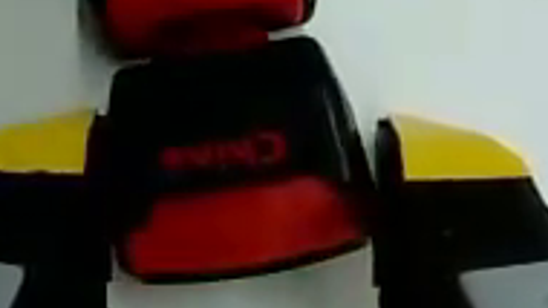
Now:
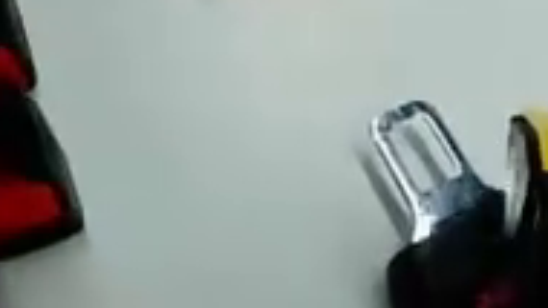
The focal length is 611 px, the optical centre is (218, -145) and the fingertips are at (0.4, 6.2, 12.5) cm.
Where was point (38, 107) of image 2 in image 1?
[319, 51]
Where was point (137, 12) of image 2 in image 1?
out of view
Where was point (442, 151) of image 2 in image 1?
out of view
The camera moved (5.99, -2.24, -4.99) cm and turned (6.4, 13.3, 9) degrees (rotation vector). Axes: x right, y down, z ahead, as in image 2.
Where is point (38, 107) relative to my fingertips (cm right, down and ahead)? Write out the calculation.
Same point in image 1: (319, 51)
Lens distortion: too large to triangulate
Depth by eye ≈ 17.5 cm
Right of the camera ≈ -5.7 cm
Down from the camera ≈ 8.0 cm
From the fingertips = (right, down, depth) − fingertips = (-5.7, 8.0, 17.5) − (0.4, 6.2, 12.5) = (-6.1, 1.8, 5.0) cm
Would the fingertips close on that exact spot? no
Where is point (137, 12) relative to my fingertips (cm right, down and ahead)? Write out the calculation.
Same point in image 1: out of view, so can't triangulate
Depth by eye ≈ 22.0 cm
Right of the camera ≈ -3.0 cm
Down from the camera ≈ 5.9 cm
From the fingertips = (right, down, depth) − fingertips = (-3.0, 5.9, 22.0) − (0.4, 6.2, 12.5) = (-3.4, -0.3, 9.5) cm
Would the fingertips close on that exact spot? no
